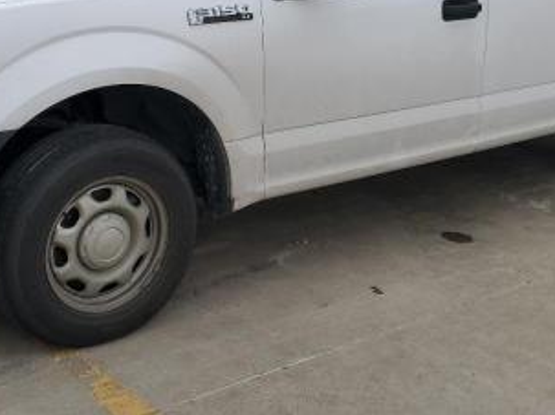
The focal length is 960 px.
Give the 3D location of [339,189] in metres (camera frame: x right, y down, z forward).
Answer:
(0.35, -0.11, 5.51)

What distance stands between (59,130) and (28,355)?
83cm

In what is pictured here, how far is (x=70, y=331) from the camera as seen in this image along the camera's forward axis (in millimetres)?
3449

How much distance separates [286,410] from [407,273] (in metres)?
1.36

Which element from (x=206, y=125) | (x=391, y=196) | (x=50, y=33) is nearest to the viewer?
(x=50, y=33)

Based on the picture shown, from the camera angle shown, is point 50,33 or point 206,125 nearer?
point 50,33

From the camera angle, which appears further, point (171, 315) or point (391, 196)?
point (391, 196)

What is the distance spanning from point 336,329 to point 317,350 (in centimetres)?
20

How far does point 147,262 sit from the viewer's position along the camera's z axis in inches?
142

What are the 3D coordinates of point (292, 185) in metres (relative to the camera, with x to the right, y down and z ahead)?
(0.06, -0.09, 3.97)

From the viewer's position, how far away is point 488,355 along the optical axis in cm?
366

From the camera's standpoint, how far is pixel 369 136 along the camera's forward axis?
13.5 feet

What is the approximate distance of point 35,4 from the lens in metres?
3.09

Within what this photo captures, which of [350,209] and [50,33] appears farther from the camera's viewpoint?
[350,209]

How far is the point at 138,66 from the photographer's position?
10.8ft

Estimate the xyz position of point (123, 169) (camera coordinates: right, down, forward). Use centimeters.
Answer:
(-54, -14, 336)

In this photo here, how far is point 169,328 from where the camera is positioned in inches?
149

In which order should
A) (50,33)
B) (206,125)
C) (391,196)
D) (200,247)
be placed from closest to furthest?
(50,33) < (206,125) < (200,247) < (391,196)

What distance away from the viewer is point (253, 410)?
10.6ft

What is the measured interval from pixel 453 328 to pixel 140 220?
51.9 inches

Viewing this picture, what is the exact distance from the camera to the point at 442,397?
3352 millimetres

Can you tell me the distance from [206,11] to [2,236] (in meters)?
1.08

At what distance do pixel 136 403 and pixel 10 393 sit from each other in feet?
1.41
